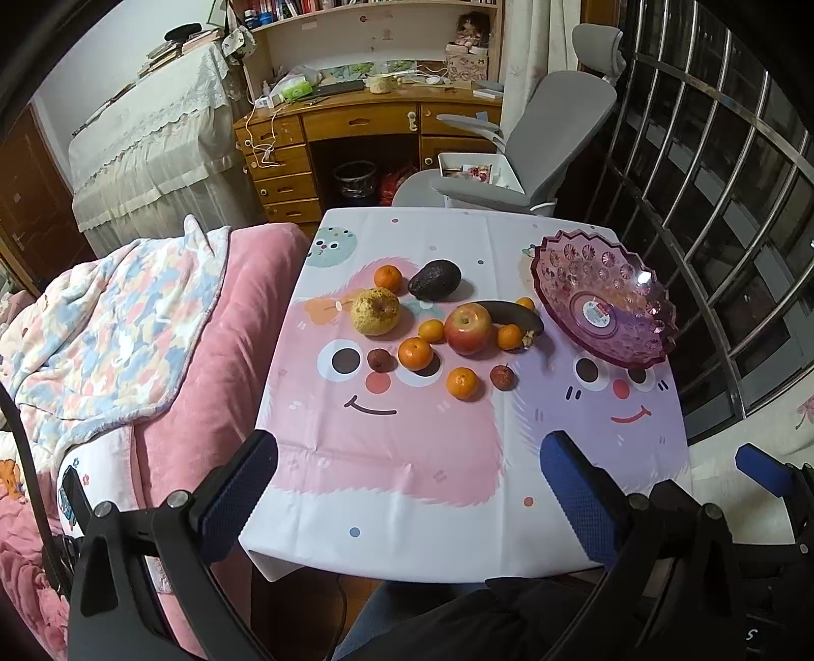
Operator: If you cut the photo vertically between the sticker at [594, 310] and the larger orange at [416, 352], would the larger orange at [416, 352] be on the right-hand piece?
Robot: no
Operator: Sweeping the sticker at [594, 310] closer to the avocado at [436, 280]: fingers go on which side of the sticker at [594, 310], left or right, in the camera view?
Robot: right
